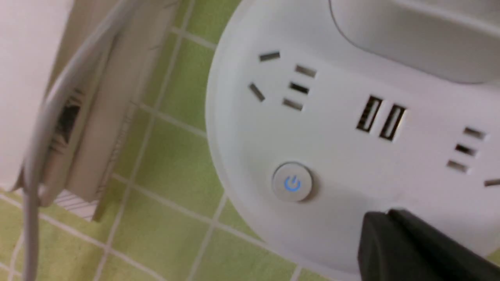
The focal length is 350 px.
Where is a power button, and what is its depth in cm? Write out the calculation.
Position in the image: (292, 180)
Endpoints: (272, 182), (311, 182)
Apparent size = 311 − 272 = 39 px
True size ≈ 1.5 cm
Distance = focal length × true size / apparent size = 350 × 1.5 / 39 = 13.5 cm
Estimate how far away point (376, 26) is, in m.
0.119
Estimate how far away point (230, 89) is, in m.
0.132
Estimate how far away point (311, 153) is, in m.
0.131
